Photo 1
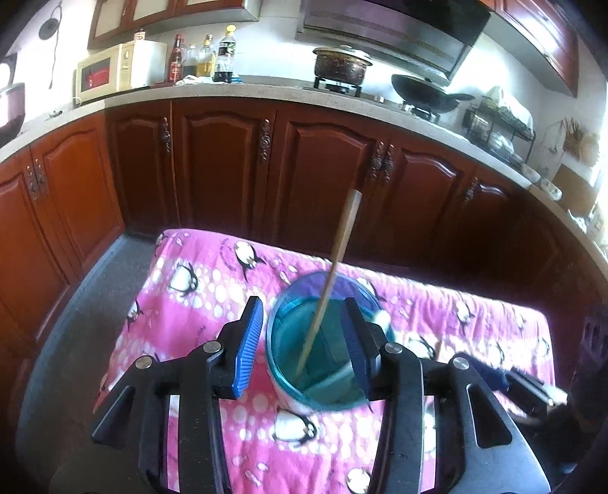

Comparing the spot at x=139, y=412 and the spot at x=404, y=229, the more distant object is the spot at x=404, y=229.
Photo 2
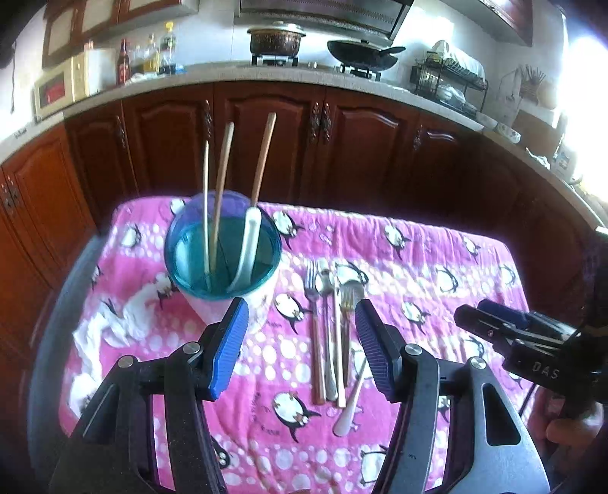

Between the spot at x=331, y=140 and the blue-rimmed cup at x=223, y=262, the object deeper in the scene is the spot at x=331, y=140.
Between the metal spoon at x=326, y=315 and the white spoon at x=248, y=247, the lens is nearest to the white spoon.
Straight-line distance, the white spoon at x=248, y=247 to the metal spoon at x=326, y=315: 153 mm.
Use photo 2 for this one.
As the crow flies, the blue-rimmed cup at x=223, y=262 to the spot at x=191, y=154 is 742 mm.
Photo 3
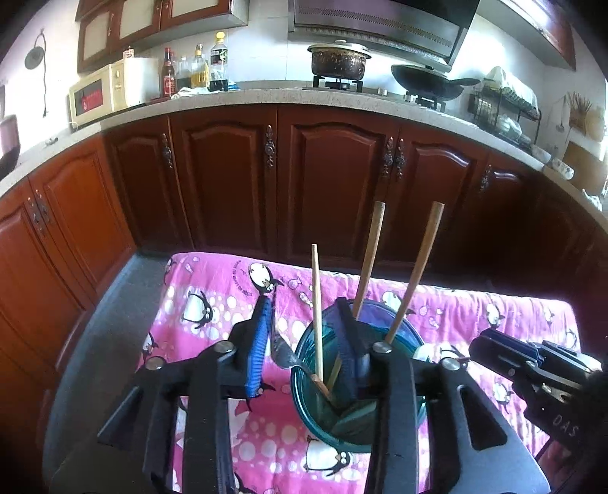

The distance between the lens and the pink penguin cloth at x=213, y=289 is 306 mm.
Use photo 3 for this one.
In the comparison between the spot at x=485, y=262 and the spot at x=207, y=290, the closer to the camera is the spot at x=207, y=290.
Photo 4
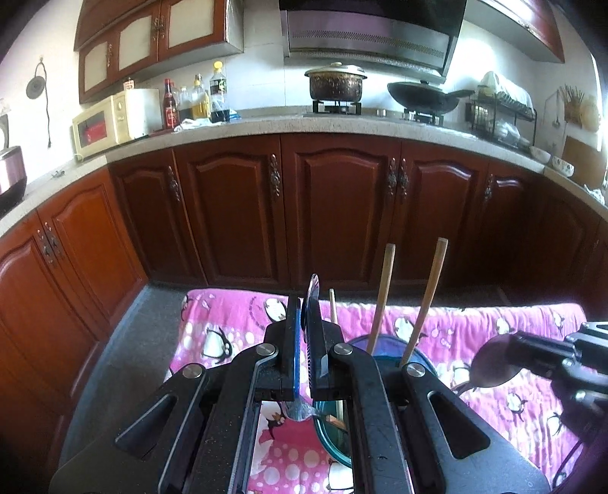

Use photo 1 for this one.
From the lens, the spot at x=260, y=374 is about 255 mm away.
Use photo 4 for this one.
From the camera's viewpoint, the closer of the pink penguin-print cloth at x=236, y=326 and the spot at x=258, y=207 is the pink penguin-print cloth at x=236, y=326.
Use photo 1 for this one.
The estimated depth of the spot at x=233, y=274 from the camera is 328 mm.
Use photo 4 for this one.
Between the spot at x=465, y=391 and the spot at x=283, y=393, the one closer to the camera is the spot at x=283, y=393.
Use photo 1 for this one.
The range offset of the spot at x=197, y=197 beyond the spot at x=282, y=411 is 668 mm.
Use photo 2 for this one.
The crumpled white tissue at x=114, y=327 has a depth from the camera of 219 mm.
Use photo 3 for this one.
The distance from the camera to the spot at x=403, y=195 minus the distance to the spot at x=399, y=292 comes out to 485 mm.
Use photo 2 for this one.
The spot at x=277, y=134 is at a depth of 789 mm.
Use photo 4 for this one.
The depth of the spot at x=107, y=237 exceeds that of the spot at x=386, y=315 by 463 mm.
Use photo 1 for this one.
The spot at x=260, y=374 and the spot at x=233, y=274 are 146 mm apart.
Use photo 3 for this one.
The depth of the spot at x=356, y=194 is 806 mm.
